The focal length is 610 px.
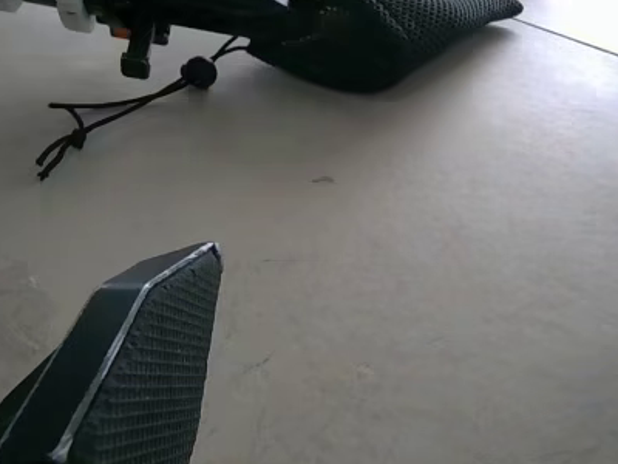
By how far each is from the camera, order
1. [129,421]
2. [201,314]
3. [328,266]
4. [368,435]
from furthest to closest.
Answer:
[328,266] > [368,435] > [201,314] > [129,421]

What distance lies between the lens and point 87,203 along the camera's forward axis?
245 millimetres

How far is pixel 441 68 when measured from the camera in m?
0.335

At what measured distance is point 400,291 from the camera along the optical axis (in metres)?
0.199

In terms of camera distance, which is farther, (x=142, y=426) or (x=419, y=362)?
(x=419, y=362)

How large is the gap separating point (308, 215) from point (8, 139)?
0.145 meters

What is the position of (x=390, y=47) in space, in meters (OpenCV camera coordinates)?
(0.040, -0.091, 0.297)

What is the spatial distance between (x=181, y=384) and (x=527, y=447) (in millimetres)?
105

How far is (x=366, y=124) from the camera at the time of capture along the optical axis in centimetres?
28.8

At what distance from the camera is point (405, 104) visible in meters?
0.302

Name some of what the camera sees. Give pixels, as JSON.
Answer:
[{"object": "thin cord", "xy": [110, 118]}]

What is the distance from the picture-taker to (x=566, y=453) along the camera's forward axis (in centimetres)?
14.7

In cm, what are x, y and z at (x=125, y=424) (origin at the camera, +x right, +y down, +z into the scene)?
(-1.9, 2.0, 6.7)

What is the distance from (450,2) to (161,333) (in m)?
0.306

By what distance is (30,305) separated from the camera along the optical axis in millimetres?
203

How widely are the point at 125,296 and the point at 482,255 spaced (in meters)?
0.157

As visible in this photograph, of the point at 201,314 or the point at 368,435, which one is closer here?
the point at 201,314

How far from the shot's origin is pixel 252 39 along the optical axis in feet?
1.020
